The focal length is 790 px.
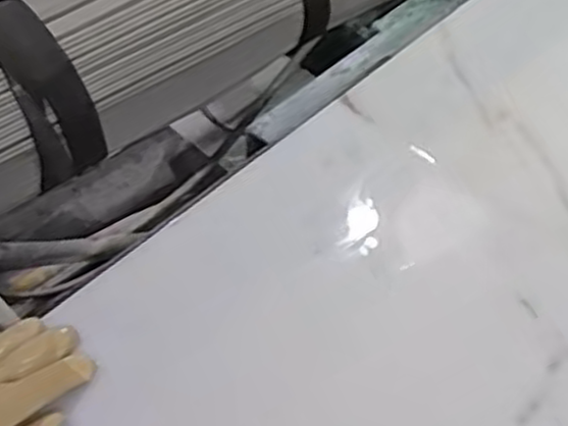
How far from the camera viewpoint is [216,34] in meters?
1.03

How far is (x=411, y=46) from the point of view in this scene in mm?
947

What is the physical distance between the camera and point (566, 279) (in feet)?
2.51

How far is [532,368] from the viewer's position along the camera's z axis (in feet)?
2.31

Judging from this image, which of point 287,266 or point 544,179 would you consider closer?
point 287,266

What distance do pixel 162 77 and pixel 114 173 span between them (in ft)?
0.94

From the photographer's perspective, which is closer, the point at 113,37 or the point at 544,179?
the point at 544,179

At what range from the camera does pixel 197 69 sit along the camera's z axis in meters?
1.03

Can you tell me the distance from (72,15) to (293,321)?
0.53 meters

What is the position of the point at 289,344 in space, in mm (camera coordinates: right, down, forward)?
(4, 114, 690)

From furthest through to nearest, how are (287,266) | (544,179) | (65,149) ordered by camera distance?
(65,149) → (544,179) → (287,266)

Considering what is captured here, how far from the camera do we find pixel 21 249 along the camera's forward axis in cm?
76.8

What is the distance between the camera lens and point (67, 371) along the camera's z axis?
643 mm

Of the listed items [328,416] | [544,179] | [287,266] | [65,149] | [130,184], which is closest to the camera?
[328,416]

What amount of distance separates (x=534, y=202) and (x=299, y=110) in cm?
26.2

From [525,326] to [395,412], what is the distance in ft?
0.51

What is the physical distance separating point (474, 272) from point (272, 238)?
194 mm

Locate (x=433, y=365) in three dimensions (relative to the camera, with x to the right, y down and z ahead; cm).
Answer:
(12.8, 13.1, 69.5)

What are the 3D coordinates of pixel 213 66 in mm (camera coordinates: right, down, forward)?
(-94, -195, 1045)

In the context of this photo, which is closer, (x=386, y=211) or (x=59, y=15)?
(x=386, y=211)

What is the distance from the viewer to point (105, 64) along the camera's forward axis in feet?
3.25

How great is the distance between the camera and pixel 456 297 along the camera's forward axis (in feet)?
2.43

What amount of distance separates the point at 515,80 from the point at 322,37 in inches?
14.28
